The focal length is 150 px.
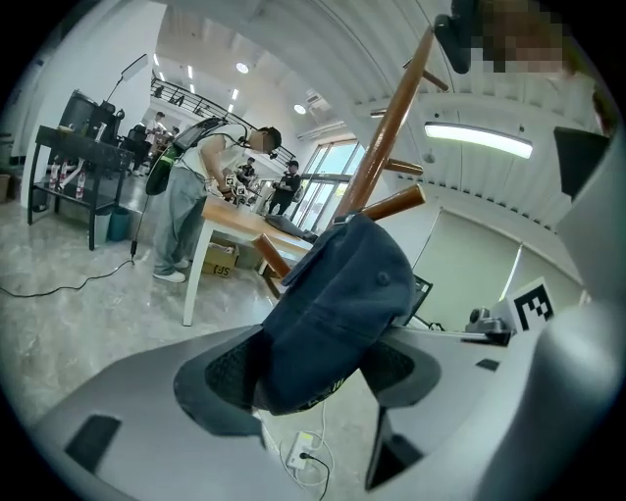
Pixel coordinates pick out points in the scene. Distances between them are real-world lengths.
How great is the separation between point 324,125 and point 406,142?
15.093 ft

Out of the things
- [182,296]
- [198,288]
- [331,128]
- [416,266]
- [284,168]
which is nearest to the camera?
[182,296]

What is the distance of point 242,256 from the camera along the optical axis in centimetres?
186.4

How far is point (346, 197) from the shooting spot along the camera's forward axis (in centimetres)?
18.5

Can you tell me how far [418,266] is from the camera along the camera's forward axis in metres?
2.576

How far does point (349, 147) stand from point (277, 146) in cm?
482.1

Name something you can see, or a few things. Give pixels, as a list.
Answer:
- cap (337,314)

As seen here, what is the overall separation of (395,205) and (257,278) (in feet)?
6.480

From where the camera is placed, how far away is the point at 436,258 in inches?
93.63

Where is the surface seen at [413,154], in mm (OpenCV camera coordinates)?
(1729, -1661, 2000)

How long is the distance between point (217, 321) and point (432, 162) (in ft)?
9.732

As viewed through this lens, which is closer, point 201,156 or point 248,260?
point 201,156

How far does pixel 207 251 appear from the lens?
1.296 meters

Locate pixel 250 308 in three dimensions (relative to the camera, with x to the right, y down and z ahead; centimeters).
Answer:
(-58.8, 54.8, 128.6)

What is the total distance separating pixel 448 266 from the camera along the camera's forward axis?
219.5 centimetres

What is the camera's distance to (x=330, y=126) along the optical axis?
471.9 centimetres

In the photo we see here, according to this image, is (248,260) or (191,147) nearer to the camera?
(191,147)

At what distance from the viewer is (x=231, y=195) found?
1079 millimetres
